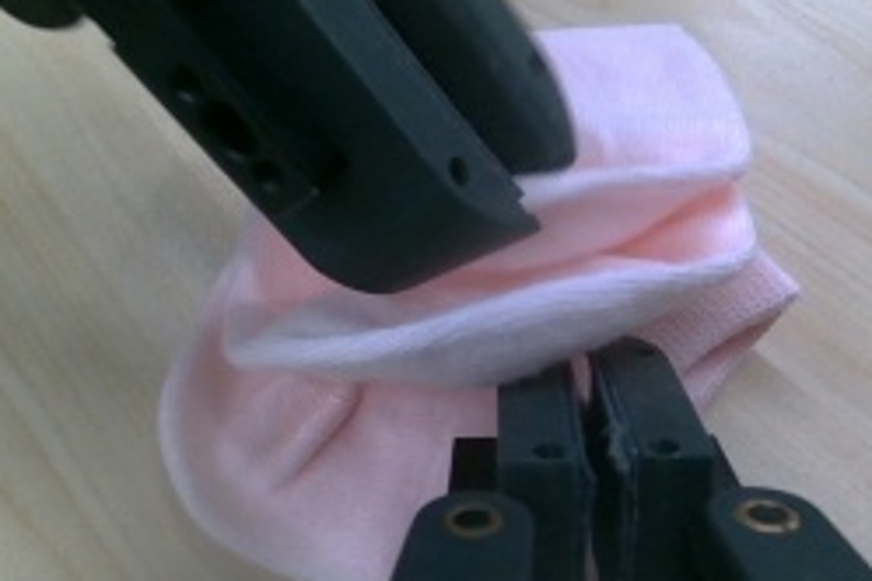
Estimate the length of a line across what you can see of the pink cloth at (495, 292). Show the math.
Actual size ≈ 9.1 cm
Edge pixels: (174, 479), (746, 147)
Apparent size = √((746 − 174)² + (479 − 147)²) = 661 px
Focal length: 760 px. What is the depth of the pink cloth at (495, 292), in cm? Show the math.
Distance = focal length × actual size ÷ apparent size = 760 × 9.1 ÷ 661 = 10.5 cm
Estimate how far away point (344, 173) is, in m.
0.073
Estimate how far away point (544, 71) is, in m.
0.086
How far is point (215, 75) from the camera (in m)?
0.065
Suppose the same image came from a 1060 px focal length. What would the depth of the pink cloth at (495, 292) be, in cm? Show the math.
Distance = focal length × actual size ÷ apparent size = 1060 × 9.1 ÷ 661 = 14.6 cm
